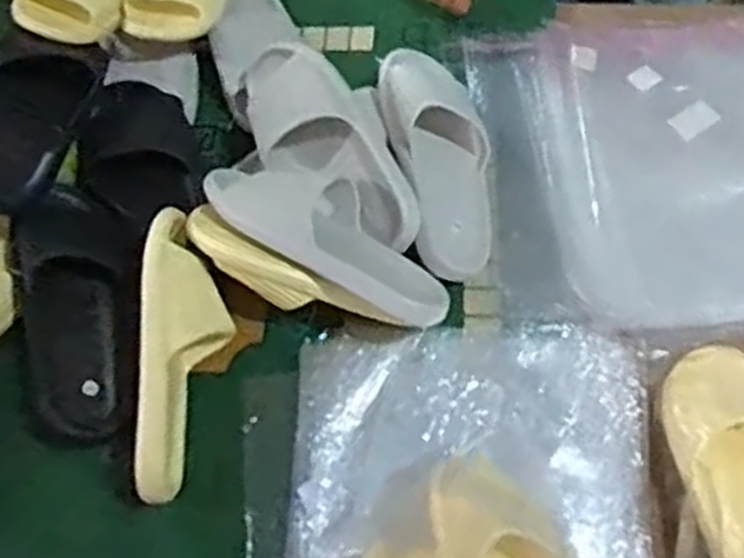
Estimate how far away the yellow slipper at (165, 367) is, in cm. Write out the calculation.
Edge pixels: (178, 209), (165, 504)
Actual span across the view: about 27.3 cm
Span in the image = sqrt((178 - 165)^2 + (504 - 209)^2) = 295 px
Focal length: about 830 px
Distance from the camera = focal length * actual span / span in the image = 830 * 27.3 / 295 = 76.8 cm
